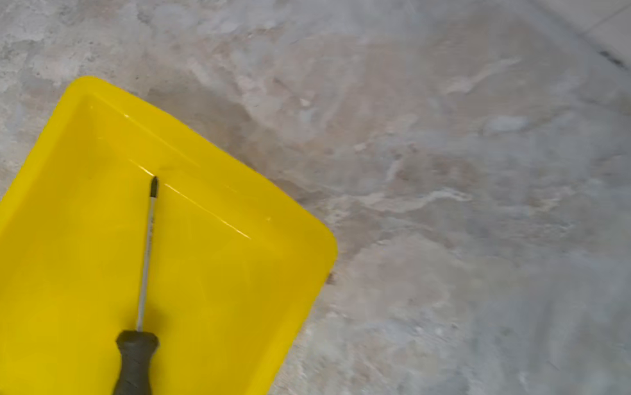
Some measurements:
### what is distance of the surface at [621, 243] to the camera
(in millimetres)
439

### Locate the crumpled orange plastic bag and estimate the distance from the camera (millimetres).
No crumpled orange plastic bag in view

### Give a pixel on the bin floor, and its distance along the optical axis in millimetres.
[38, 309], 251 mm

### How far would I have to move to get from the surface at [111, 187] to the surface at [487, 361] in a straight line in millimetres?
308

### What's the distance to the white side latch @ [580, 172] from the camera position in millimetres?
Not in frame

